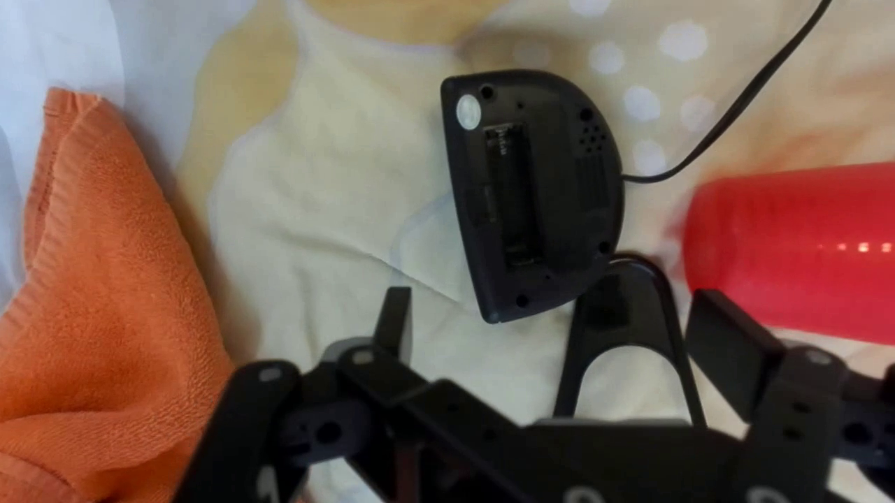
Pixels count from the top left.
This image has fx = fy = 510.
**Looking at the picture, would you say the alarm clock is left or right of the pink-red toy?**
Left

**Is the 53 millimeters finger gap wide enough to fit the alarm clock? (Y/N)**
N

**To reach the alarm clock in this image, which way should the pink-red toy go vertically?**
Up

